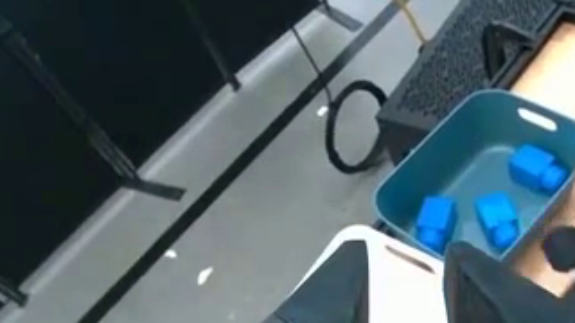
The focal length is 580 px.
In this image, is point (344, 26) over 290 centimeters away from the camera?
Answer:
Nope.
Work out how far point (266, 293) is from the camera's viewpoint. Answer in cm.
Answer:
158.5 centimeters.
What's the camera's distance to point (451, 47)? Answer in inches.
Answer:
48.3 inches.
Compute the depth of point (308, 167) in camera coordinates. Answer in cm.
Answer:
184.7 centimeters.
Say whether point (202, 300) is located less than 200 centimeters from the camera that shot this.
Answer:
Yep.
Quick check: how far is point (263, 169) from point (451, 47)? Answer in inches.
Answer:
33.5 inches.
